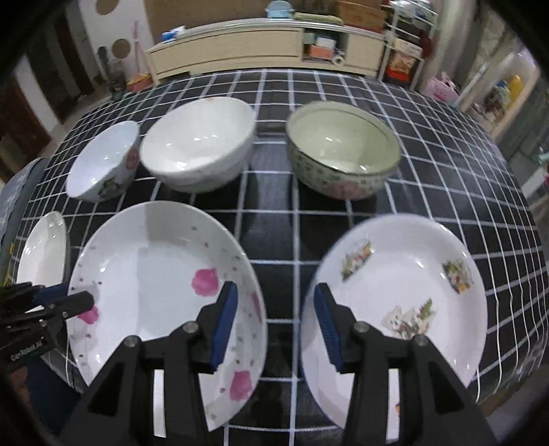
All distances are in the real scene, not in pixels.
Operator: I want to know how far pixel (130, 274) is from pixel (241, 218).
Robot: 11.9 centimetres
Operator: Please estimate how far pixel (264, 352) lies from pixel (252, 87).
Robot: 37.6 centimetres
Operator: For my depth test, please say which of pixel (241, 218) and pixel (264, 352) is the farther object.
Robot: pixel (241, 218)
